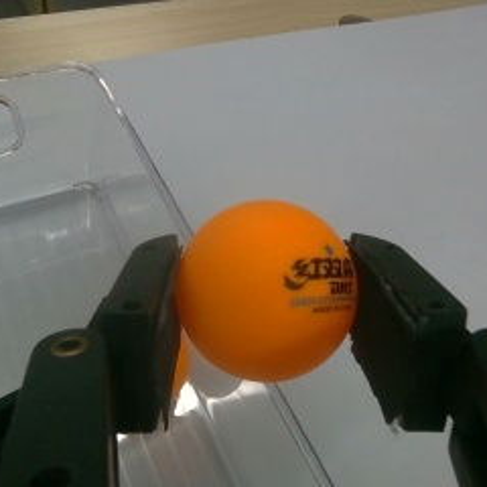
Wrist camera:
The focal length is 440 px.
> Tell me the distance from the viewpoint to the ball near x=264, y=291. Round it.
approximately 7 cm
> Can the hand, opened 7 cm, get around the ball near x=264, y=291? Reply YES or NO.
YES
